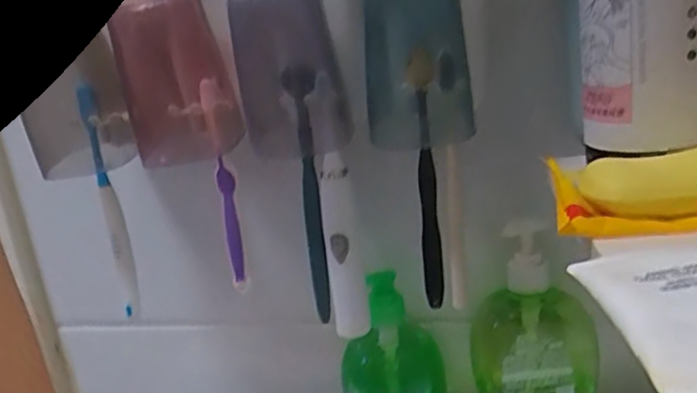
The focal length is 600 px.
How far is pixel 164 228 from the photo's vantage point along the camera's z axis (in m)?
0.550

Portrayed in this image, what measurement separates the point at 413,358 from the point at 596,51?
0.282m

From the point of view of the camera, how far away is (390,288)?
0.483 meters

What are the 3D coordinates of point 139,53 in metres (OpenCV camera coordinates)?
(-0.134, -0.092, 0.386)

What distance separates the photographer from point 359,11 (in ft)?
1.173

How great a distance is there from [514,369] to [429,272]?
0.375 ft

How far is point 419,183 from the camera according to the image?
40.1 centimetres

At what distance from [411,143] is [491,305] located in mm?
174

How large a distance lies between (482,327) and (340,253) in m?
0.159

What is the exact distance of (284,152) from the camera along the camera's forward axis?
0.422m

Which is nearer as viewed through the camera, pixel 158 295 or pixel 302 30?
pixel 302 30

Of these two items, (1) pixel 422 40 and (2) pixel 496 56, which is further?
(2) pixel 496 56

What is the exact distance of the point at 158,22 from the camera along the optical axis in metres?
0.375

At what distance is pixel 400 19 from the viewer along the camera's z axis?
36.8cm

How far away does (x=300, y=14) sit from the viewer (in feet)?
1.184

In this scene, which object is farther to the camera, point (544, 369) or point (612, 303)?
point (544, 369)

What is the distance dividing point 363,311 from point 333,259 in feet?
0.146

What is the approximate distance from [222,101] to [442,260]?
0.614 ft

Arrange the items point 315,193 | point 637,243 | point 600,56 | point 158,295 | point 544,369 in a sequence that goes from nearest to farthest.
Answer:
1. point 637,243
2. point 600,56
3. point 315,193
4. point 544,369
5. point 158,295

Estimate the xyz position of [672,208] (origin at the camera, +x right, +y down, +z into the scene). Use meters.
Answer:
(0.141, 0.005, 0.261)

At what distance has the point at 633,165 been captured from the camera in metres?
0.290

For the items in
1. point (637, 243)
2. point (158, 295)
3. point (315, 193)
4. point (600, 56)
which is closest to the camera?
point (637, 243)

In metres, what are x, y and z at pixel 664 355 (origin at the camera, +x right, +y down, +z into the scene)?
(0.084, 0.042, 0.160)
